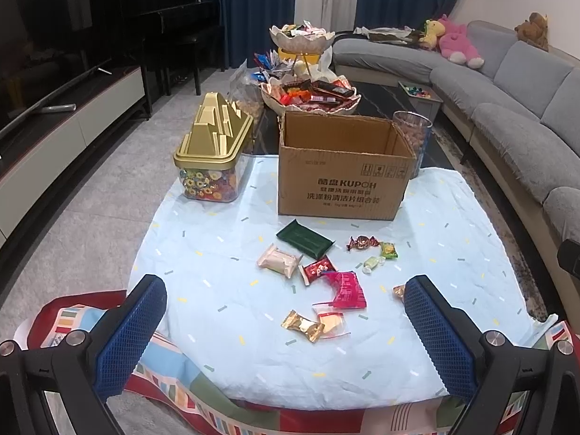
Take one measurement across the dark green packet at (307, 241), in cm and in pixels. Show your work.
Physical size ≈ 8.8 cm
Edge pixels: (284, 227), (326, 252)
Size in pixels = √((326 - 284)² + (252 - 227)²) = 49 px
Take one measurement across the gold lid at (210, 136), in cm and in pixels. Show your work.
Physical size ≈ 10.5 cm
Edge pixels: (191, 126), (240, 152)
Size in pixels = √((240 - 191)² + (152 - 126)²) = 55 px
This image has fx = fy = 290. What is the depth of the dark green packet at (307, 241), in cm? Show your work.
Distance from the camera = focal length · physical size / size in pixels = 290 · 8.8 / 49 = 52.1 cm
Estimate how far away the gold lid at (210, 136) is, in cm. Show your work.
Distance from the camera = focal length · physical size / size in pixels = 290 · 10.5 / 55 = 55.4 cm
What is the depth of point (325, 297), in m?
0.423
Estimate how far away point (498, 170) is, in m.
1.119
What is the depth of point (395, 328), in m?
0.376
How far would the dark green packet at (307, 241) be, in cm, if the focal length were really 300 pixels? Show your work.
Distance from the camera = focal length · physical size / size in pixels = 300 · 8.8 / 49 = 53.9 cm
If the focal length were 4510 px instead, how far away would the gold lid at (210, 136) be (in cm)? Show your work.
Distance from the camera = focal length · physical size / size in pixels = 4510 · 10.5 / 55 = 861.0 cm
